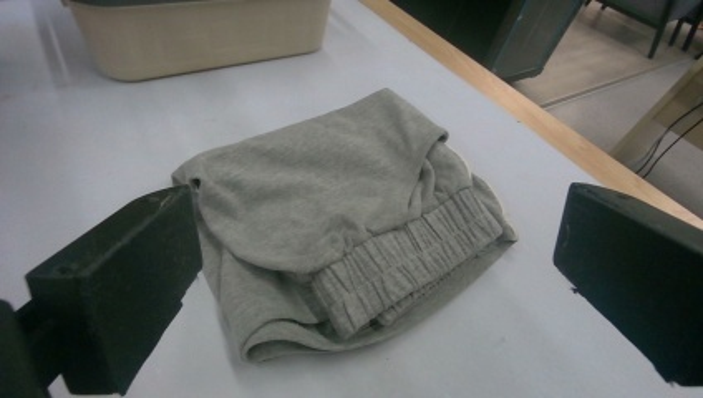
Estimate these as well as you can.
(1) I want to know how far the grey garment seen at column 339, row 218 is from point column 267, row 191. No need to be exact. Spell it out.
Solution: Six centimetres
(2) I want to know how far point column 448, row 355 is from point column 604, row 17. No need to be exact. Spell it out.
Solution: Four hundred eighteen centimetres
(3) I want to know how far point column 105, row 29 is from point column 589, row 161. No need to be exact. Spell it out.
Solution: Fifty-two centimetres
